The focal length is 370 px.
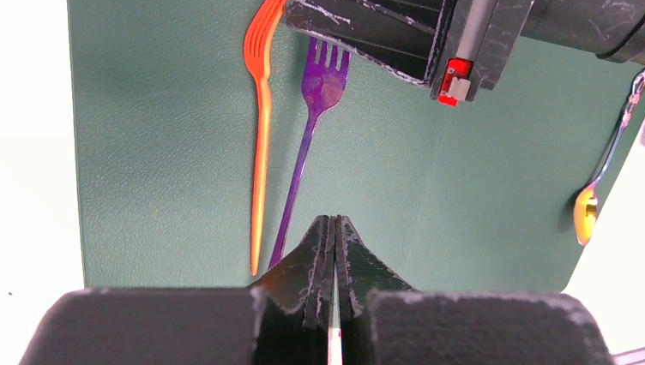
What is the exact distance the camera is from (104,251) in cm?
22.5

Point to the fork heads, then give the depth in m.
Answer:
[265, 33], 0.198 m

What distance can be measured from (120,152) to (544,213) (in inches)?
13.62

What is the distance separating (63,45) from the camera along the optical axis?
183mm

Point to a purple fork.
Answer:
[308, 132]

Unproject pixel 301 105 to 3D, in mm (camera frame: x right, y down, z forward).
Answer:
(-13, -47, 229)

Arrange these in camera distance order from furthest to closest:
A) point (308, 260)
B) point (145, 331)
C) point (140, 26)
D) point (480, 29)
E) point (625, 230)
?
point (625, 230)
point (140, 26)
point (480, 29)
point (308, 260)
point (145, 331)

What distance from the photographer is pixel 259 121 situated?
0.727ft

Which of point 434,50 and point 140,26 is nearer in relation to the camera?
point 434,50

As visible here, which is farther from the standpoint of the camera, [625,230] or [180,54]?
[625,230]

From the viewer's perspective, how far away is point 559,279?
0.384m

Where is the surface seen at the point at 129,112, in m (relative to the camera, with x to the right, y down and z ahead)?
(-0.102, -0.037, 0.202)

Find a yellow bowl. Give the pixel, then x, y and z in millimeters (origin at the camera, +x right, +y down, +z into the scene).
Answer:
(590, 200), at (253, 18, 337)

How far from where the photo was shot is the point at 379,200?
10.79 inches

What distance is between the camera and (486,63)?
0.136 m

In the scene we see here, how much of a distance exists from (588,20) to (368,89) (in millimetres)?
129

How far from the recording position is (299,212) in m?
0.257

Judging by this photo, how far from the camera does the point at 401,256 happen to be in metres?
0.301

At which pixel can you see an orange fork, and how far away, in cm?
(259, 132), 22.3 cm

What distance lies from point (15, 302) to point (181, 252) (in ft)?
0.303

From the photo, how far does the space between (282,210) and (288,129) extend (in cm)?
5.5
